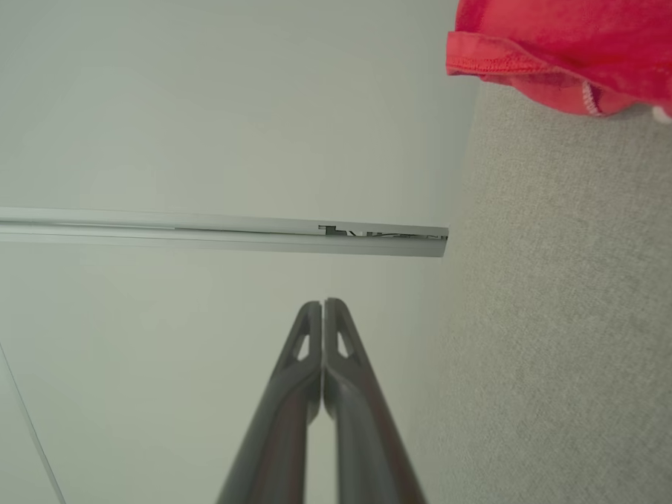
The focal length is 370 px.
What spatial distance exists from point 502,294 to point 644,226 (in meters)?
0.117

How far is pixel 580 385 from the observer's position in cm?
18.6

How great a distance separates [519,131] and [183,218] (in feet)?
2.055

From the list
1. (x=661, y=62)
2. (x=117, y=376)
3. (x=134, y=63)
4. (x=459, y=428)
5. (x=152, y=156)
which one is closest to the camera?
(x=661, y=62)

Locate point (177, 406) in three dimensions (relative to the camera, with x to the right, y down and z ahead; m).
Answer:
(-0.411, 0.400, 0.898)

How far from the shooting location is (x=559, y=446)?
19.4 centimetres

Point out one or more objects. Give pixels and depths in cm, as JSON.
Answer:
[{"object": "red garment", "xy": [623, 38], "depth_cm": 13.0}]

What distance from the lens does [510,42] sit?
0.168 metres

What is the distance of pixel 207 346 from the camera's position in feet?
2.735

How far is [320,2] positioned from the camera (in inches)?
23.69

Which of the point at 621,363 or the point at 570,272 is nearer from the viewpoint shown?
the point at 621,363

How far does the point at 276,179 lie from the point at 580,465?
0.626 metres

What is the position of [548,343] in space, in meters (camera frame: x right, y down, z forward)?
(0.122, 0.053, 0.213)

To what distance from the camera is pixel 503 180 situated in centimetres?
28.9

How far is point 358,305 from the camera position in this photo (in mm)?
808

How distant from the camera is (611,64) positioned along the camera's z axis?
133mm

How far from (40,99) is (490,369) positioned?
0.814 m

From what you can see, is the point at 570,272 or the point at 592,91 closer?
the point at 592,91
